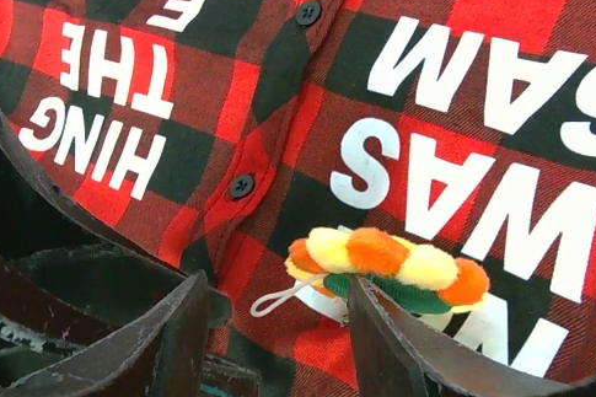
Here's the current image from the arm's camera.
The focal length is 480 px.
I need the approach-axis distance from the fingertips to the black button at [309, 11].
(A) 78 mm (B) 333 mm (C) 127 mm (D) 205 mm
Answer: C
What's the distance from the claw tips to the garment at [476, 97]?
(A) 100 mm (B) 451 mm (C) 273 mm (D) 166 mm
Answer: A
Does the black button at [309, 11] appear on the left or right relative to the tool tip?
(A) left (B) right
Answer: B
